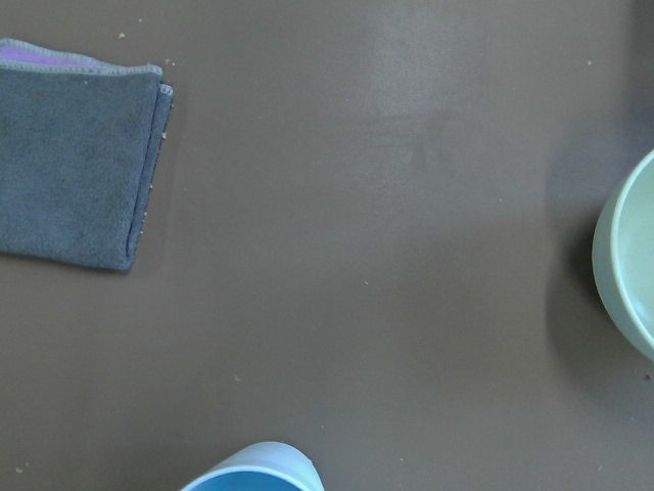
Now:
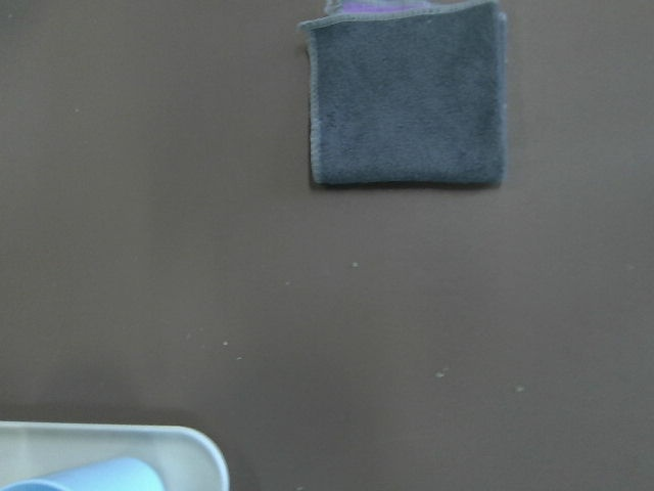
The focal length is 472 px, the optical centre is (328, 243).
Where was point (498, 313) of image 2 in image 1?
[90, 410]
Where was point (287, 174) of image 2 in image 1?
out of view
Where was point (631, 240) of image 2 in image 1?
[241, 350]
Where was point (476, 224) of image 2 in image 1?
[92, 311]
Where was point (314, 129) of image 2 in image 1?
out of view
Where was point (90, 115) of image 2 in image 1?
out of view
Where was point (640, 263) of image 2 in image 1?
[245, 375]
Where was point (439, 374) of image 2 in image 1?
[16, 468]
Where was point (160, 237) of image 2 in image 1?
out of view
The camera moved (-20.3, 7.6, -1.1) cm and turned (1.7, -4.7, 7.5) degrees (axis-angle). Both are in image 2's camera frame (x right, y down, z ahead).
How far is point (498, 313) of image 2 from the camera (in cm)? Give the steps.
Same point in image 1: (90, 410)
Lens distortion: small
Corrected for the turn = (90, 410) rotated by (-1.7, 4.7, -7.5) degrees = (158, 446)
Parallax in x = 158 - 498 = -340 px
Pixels from centre = 158 - 328 = -170 px
Depth = (focal length · move right - pixels from centre · move ahead) / parallax = (472 · (-20.3) - (-170) · (-1.1)) / (-340) = (-9581.6 - 187) / (-340) = -9768.6 / (-340) = 28.7 cm
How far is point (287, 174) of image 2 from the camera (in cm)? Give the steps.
Same point in image 1: out of view, so can't triangulate
Depth by eye ≈ 31.7 cm
